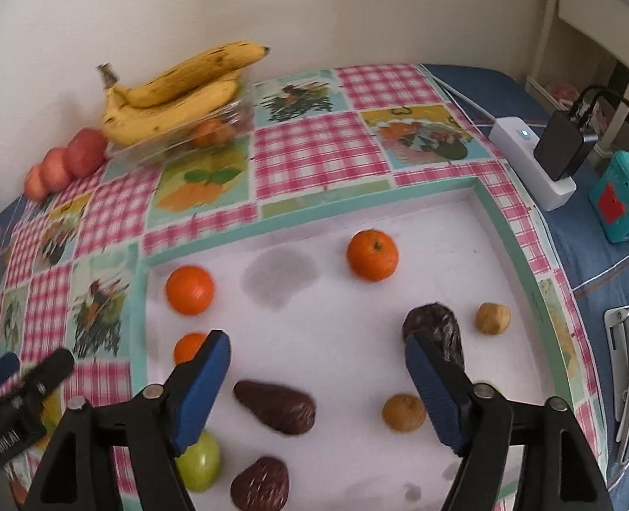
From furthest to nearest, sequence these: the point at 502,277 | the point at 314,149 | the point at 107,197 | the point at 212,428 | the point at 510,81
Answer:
the point at 510,81 > the point at 107,197 > the point at 314,149 > the point at 502,277 > the point at 212,428

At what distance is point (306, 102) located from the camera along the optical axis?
13.01 inches

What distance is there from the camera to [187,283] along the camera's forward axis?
19.0 cm

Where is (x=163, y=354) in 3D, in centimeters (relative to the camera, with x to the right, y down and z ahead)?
(-12.1, 7.9, 19.5)

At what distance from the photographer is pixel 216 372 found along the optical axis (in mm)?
92

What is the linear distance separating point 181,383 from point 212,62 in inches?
12.35

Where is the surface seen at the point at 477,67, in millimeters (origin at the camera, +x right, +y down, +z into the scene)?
(291, -340, 365)

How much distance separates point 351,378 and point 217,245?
14.1 cm

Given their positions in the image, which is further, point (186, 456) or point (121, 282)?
point (121, 282)

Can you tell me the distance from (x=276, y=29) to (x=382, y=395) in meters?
0.44

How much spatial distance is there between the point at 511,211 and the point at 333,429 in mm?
236

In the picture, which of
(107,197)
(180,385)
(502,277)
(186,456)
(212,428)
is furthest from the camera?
(107,197)

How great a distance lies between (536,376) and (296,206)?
0.794 ft

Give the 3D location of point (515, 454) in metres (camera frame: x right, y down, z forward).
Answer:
(0.146, 0.143, 0.128)

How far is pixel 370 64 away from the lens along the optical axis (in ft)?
1.21

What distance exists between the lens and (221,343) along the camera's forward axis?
3.98 inches

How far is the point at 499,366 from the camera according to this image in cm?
16.1

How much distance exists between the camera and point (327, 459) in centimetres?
15.1

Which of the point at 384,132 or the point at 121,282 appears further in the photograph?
the point at 384,132

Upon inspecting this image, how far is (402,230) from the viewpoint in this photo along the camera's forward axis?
0.720ft

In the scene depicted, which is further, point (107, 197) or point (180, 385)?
point (107, 197)

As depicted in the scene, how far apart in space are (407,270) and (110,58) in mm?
494

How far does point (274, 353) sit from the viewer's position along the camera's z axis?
0.619 ft
